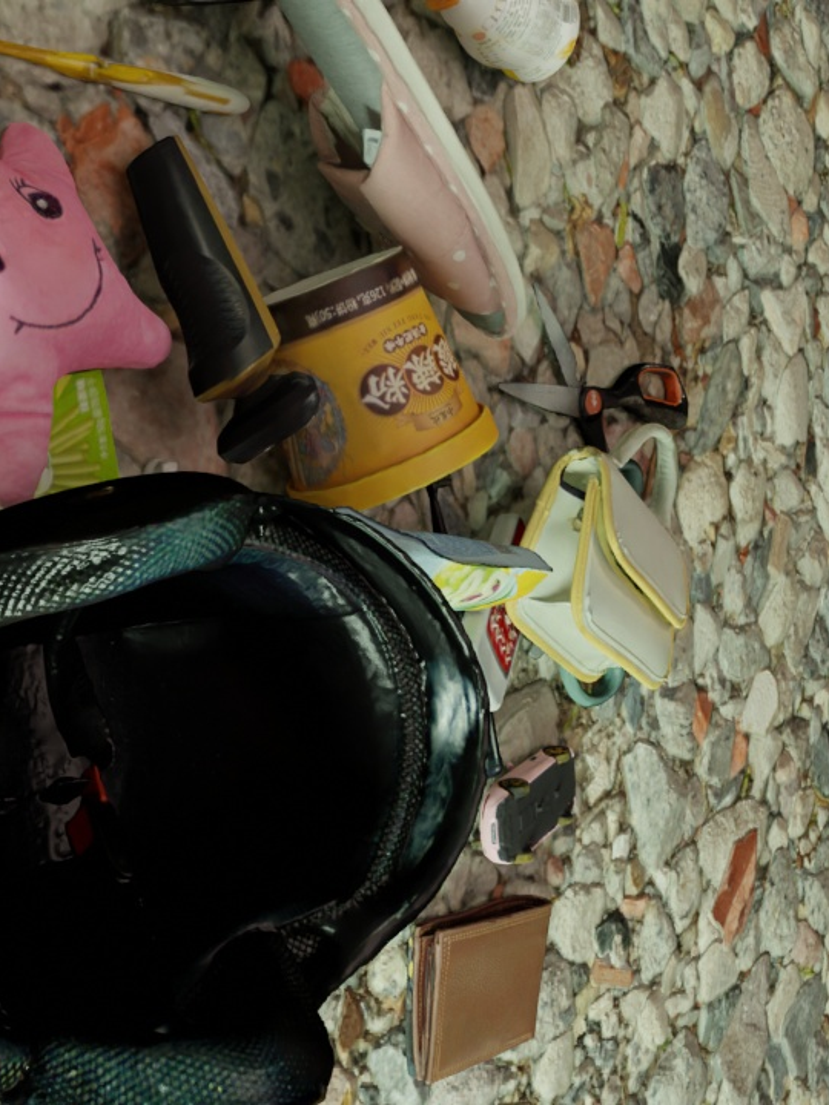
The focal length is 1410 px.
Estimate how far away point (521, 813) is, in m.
0.923
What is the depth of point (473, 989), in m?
0.903
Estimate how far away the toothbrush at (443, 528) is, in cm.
88.5
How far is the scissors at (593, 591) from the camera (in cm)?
98.3
